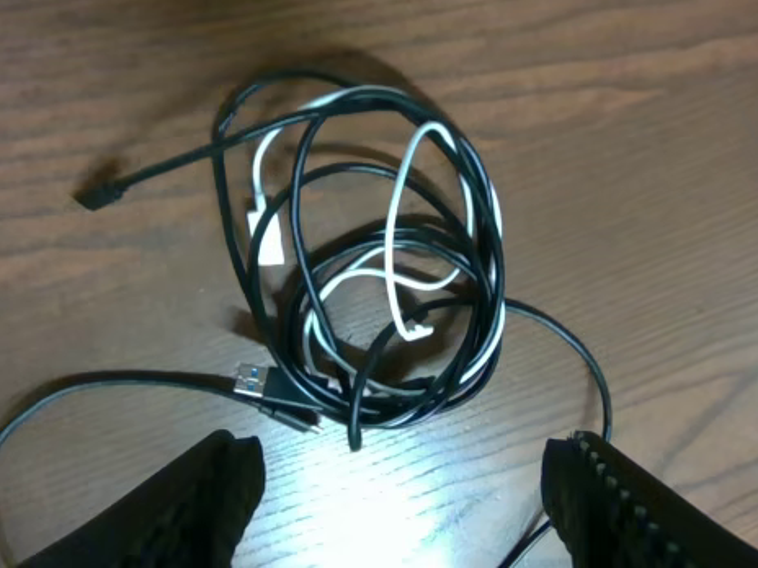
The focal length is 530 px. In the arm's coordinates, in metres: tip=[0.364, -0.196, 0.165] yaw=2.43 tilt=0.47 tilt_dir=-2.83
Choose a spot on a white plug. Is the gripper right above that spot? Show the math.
White plug: pixel (273, 257)
Spot straight below the gripper: (315, 325)
Offset right in the picture ≈ -0.019 m
Offset up in the picture ≈ 0.033 m
Picture right, in the arm's axes = (cos(yaw), sin(yaw)) = (cos(2.43), sin(2.43)) = (-0.757, 0.653)
Picture up, in the arm's axes = (-sin(yaw), cos(yaw)) = (-0.653, -0.757)
Move = offset right × picture right + offset up × picture up = -0.019 × (-0.757, 0.653) + 0.033 × (-0.653, -0.757) = (-0.007, -0.037) m
New position = tip + move = (0.364, -0.196) + (-0.007, -0.037) = (0.357, -0.233) m
Distance to move = √((-0.007)² + (-0.037)²) = 0.038 m
Lined up (within 0.02 m)? 0.038 ≥ 0.02, so no
